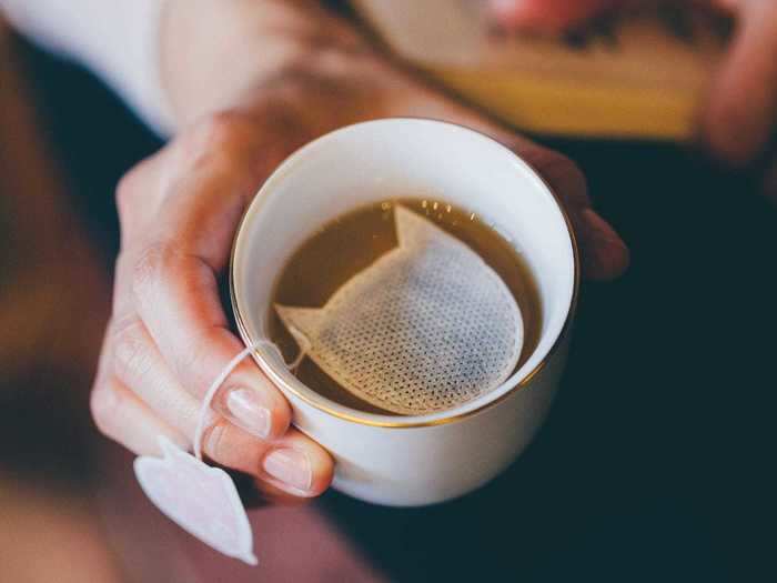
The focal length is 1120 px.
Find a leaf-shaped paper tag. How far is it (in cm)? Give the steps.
Position in the image: (198, 500)
Edge pixels: (143, 455), (256, 561)
Span in the image = sqrt((256 - 143)^2 + (561 - 455)^2) = 155 px
True span: about 3.7 cm
Depth = focal length * true span / span in the image = 1120 * 3.7 / 155 = 26.7 cm
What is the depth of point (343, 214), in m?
0.297
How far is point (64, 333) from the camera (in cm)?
34.6
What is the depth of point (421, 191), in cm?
29.6
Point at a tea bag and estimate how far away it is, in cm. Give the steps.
Position in the image: (415, 325)
Edge pixels: (295, 339), (520, 312)
Span in the image = sqrt((520 - 295)^2 + (339 - 312)^2) = 227 px
True span: about 5.3 cm
Depth = focal length * true span / span in the image = 1120 * 5.3 / 227 = 26.1 cm
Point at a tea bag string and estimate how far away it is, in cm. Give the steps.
Position in the image: (218, 385)
Edge pixels: (193, 449), (258, 340)
Span in the image = sqrt((258 - 193)^2 + (449 - 340)^2) = 127 px
True span: about 2.8 cm
Depth = focal length * true span / span in the image = 1120 * 2.8 / 127 = 24.7 cm
